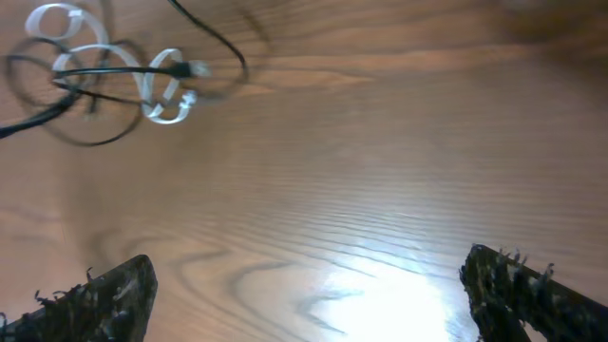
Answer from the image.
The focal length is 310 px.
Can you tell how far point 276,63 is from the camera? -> About 325 millimetres.
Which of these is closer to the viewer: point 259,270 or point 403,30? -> Point 403,30.
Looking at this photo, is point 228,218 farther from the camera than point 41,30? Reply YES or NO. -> NO.
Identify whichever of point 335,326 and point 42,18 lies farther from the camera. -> Point 42,18.
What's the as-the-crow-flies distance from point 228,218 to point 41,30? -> About 562 millimetres.
